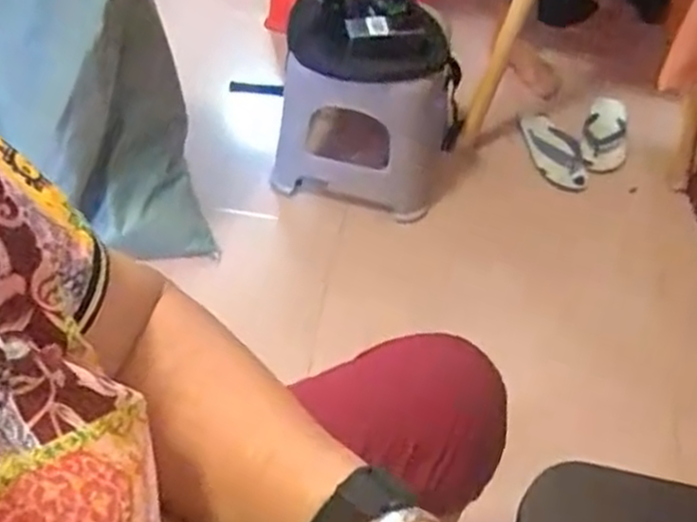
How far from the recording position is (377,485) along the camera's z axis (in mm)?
307

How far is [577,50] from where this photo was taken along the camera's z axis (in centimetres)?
172.9

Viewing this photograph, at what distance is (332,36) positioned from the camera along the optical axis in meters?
1.222

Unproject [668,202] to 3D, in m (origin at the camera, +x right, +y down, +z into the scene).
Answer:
(0.643, -0.118, 1.474)

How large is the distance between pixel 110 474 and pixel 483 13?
1.582 meters

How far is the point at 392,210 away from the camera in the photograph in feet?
4.631

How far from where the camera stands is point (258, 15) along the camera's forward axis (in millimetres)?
2719

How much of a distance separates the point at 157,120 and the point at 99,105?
0.089m

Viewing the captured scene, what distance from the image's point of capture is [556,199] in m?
1.495

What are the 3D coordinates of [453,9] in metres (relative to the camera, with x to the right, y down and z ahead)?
(0.243, -0.581, 1.696)

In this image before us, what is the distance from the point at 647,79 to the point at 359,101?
2.605ft

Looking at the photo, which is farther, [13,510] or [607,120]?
[607,120]

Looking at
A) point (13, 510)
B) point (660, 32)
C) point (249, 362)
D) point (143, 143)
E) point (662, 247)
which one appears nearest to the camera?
point (13, 510)

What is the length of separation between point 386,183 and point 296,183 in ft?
0.592

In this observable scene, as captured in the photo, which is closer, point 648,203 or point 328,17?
point 328,17

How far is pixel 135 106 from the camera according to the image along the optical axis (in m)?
1.163

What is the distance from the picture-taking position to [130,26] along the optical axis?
3.704 feet

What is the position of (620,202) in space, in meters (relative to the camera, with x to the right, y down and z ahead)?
(0.553, -0.120, 1.492)

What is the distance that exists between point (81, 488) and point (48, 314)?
7.0 cm

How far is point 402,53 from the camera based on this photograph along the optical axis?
1.199 meters

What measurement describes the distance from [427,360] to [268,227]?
0.855 meters

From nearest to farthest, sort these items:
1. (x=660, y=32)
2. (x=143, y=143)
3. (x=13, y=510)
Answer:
(x=13, y=510)
(x=143, y=143)
(x=660, y=32)

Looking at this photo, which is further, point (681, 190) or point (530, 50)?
point (530, 50)
